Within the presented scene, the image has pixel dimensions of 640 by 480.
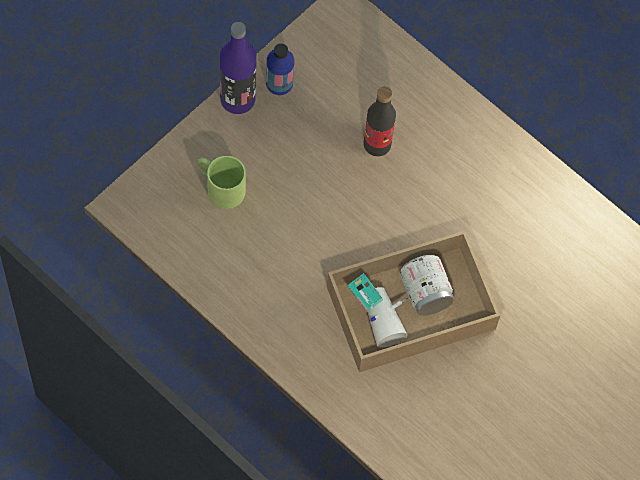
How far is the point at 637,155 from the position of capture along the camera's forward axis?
5.275 metres

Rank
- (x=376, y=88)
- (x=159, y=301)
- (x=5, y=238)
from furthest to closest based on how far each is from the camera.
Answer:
(x=159, y=301) > (x=376, y=88) > (x=5, y=238)

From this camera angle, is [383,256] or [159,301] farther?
[159,301]

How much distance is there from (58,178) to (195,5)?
60.8cm

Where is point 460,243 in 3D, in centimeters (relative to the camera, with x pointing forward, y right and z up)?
(429.7, 29.3, -0.7)

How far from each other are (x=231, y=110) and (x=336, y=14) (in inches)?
13.29

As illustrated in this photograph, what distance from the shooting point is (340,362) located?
4.207 metres

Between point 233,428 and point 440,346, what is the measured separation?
868 mm

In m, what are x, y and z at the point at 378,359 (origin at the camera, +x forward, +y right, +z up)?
(4.168, 0.118, -0.241)

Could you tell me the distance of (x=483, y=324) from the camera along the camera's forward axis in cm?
419.6

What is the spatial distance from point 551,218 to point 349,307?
1.569 feet

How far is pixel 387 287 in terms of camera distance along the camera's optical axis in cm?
427.7

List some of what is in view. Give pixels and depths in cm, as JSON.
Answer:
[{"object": "box", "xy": [365, 292], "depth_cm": 417.7}, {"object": "jar", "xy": [427, 285], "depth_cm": 418.7}]

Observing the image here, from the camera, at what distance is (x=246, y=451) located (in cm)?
490.8

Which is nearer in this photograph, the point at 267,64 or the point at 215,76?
the point at 267,64

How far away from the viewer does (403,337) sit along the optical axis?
421.1 cm

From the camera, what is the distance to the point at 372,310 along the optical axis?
4.199m

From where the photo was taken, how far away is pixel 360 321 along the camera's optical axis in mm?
4243
